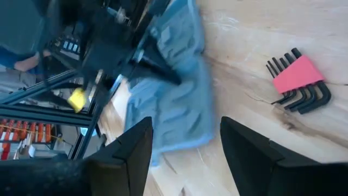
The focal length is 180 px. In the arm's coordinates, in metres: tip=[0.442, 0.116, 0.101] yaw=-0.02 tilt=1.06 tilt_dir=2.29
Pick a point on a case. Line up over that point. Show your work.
Case: pixel (174, 93)
Where the gripper would land: (268, 140)
Offset right in the image ≈ -0.131 m
Offset up in the image ≈ 0.085 m
Image right, in the arm's axes = (cos(yaw), sin(yaw)) = (cos(-0.02), sin(-0.02)) = (1.000, -0.020)
Image up, in the arm's axes = (-sin(yaw), cos(yaw)) = (0.020, 1.000)
Move = offset right × image right + offset up × image up = -0.131 × (1.000, -0.020) + 0.085 × (0.020, 1.000) = (-0.129, 0.088) m
New position = tip + move = (0.442, 0.116) + (-0.129, 0.088) = (0.313, 0.204) m
Length of the move = √((-0.129)² + 0.088²) = 0.156 m
Lined up before moving (within 0.02 m)? 0.156 ≥ 0.02, so no
